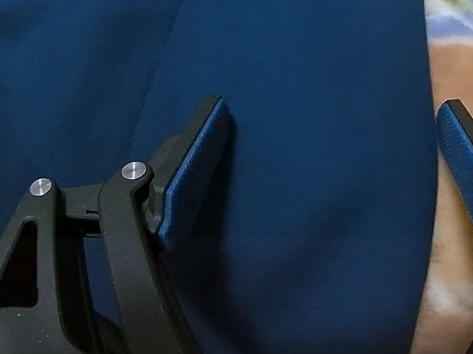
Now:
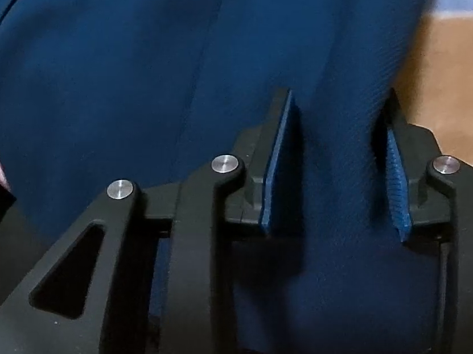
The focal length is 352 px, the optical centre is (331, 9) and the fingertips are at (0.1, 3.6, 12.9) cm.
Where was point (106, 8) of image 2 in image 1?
[60, 14]
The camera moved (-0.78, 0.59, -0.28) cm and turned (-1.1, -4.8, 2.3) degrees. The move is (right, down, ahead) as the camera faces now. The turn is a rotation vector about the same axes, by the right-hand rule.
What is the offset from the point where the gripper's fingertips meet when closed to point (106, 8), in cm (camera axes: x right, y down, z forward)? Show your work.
Match in image 1: (60, 14)
Lens distortion: too large to triangulate
Depth ≈ 13.6 cm
Right of the camera ≈ -10.2 cm
Down from the camera ≈ -0.1 cm
From the fingertips = (right, down, depth) − fingertips = (-10.2, -0.1, 13.6) − (0.1, 3.6, 12.9) = (-10.3, -3.7, 0.7) cm
Between the fingers? no
